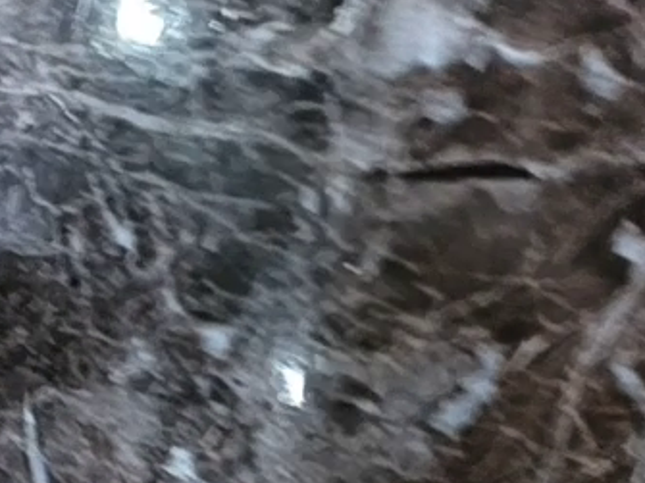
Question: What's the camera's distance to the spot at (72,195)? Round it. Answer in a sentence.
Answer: Measured from the camera, the spot at (72,195) is 4 in away.

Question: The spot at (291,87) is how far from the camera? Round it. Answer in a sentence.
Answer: The camera's distance to the spot at (291,87) comes out to 3 in.

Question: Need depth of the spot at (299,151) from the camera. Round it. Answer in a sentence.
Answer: The spot at (299,151) lies at roughly 3 in from the camera.

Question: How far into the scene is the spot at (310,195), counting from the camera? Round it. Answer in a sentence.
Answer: From the look of it, the spot at (310,195) is 3 in from the camera.

